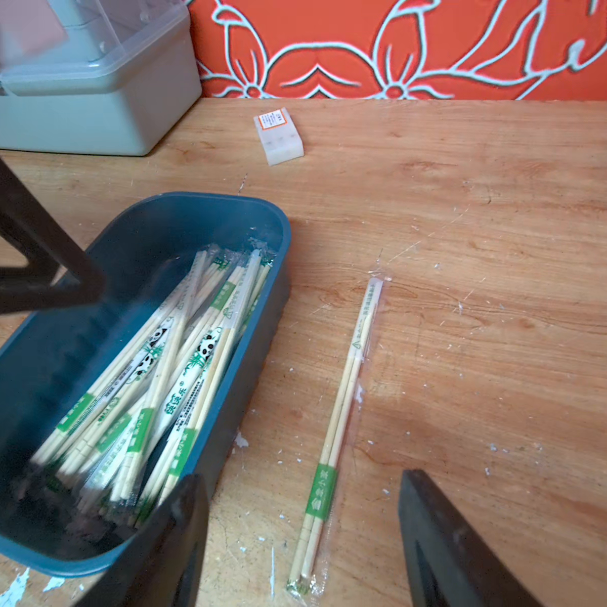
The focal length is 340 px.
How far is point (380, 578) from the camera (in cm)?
18.3
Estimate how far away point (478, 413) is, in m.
0.224
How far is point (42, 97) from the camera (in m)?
0.445
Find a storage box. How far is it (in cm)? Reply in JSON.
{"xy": [45, 367], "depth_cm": 24.8}
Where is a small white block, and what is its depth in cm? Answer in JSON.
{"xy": [280, 140], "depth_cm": 43.0}
